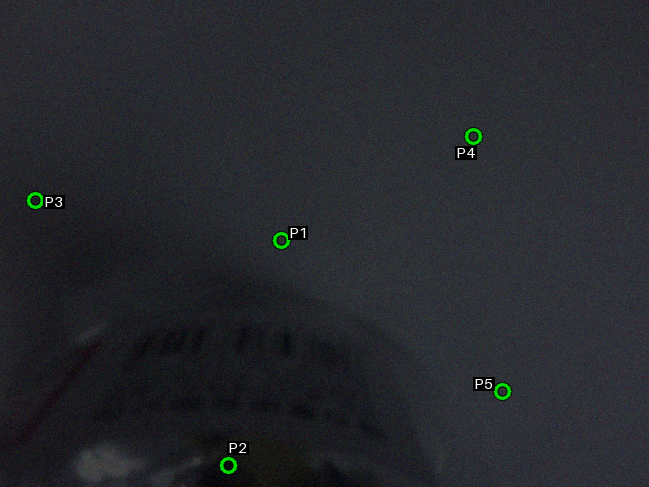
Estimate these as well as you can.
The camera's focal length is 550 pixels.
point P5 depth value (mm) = 105
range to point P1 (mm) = 96
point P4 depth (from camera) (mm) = 94
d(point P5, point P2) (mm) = 53
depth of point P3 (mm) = 92
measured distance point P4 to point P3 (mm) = 73
